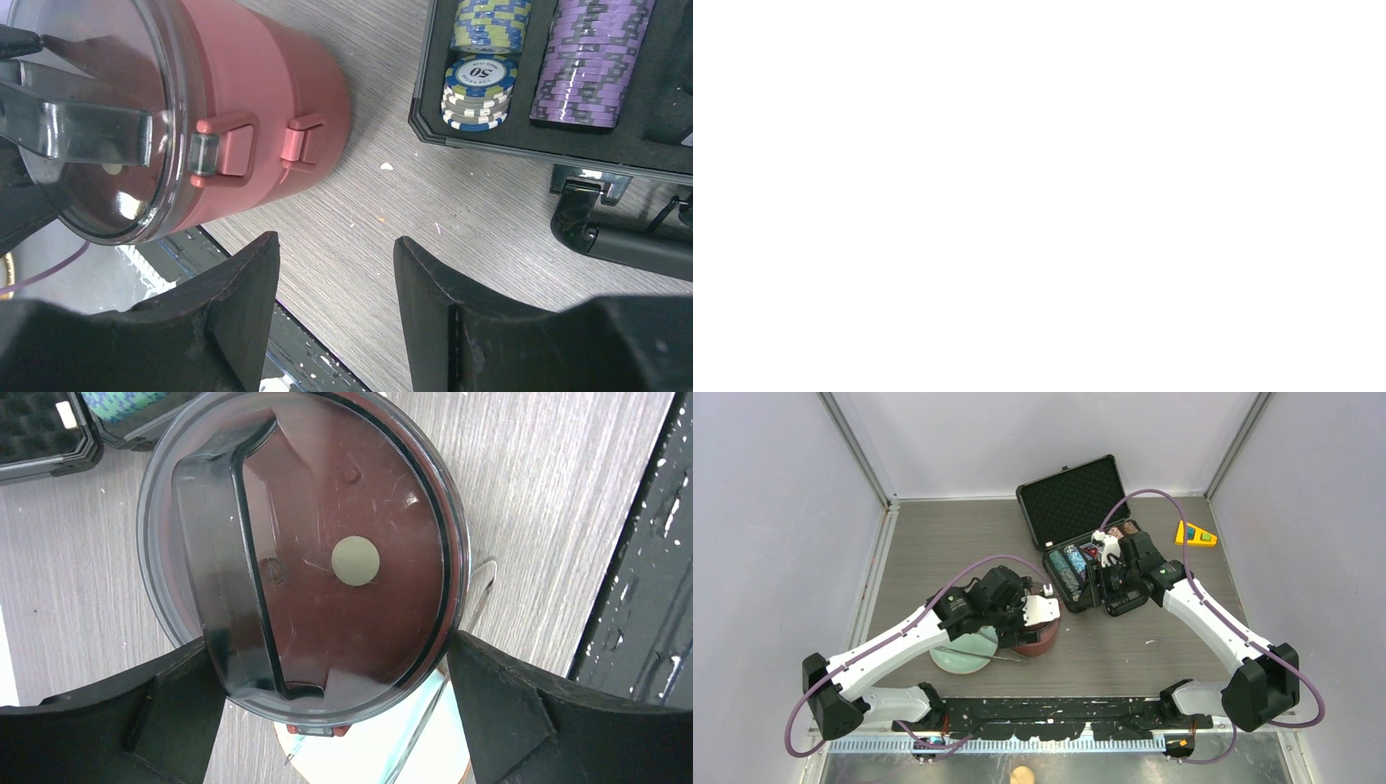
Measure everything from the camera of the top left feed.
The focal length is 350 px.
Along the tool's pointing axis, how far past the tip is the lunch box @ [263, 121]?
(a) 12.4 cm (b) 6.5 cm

(b) 6.5 cm

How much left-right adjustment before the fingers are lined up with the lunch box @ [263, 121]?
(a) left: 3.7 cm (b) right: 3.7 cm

(a) left: 3.7 cm

